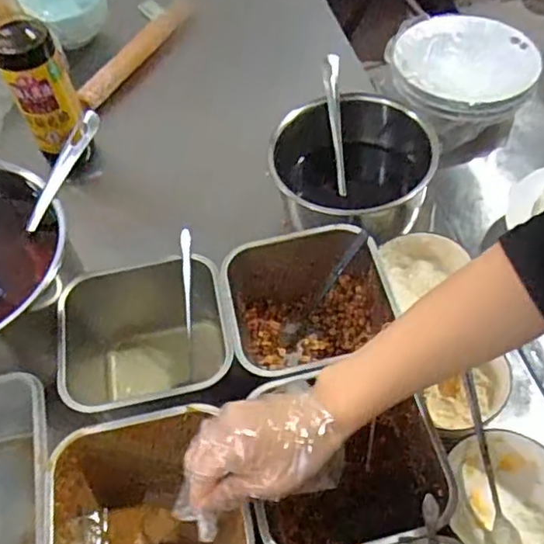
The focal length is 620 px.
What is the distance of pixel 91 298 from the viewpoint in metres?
0.673

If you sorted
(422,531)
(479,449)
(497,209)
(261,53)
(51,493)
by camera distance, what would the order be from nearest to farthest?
(422,531)
(51,493)
(479,449)
(497,209)
(261,53)

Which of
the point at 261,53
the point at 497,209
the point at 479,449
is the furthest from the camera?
the point at 261,53

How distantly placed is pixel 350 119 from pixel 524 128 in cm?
26.8

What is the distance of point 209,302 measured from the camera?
710mm

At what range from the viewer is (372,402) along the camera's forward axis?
17.87 inches

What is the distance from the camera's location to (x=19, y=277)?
2.337ft

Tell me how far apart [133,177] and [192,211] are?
102 millimetres

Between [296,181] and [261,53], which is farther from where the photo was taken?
[261,53]

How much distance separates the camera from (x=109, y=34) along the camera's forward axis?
110.5cm

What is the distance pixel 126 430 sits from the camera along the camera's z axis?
546mm

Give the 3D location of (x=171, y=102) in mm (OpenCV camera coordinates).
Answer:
(-165, -279, 1066)

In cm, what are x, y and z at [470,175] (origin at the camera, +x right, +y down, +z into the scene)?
(26.8, -12.8, 83.1)

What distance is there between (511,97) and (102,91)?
0.591m

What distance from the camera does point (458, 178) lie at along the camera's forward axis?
32.63 inches

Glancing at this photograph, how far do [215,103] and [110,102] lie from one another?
0.180m

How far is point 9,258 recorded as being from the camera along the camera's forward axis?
2.325ft

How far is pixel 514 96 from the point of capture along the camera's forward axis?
79.6 cm

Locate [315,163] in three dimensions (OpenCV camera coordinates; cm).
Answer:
(5.9, -14.1, 83.0)

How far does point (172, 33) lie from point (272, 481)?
2.809ft

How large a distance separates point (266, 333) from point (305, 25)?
27.19 inches

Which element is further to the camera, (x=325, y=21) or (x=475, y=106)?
(x=325, y=21)

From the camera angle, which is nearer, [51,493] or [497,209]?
[51,493]
